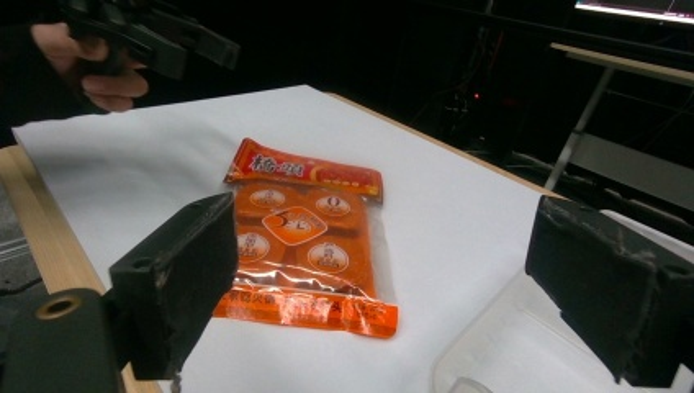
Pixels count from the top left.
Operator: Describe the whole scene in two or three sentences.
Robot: A shiny orange and red packet lies on a white-topped table with light wooden edges, with a clear plastic container at the lower right. Black gripper jaws frame the view on both sides, and a hand with a black device is at the upper left. The background is mostly dark, with another table and part of a lit screen on the right.
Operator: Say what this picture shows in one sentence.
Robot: An orange and red plastic packet lies on a white tabletop, seen between the black jaws of a gripper.
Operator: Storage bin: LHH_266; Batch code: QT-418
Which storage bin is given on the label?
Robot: LHH_266
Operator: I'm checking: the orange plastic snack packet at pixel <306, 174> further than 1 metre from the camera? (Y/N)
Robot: N
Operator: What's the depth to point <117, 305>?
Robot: around 0.063 metres
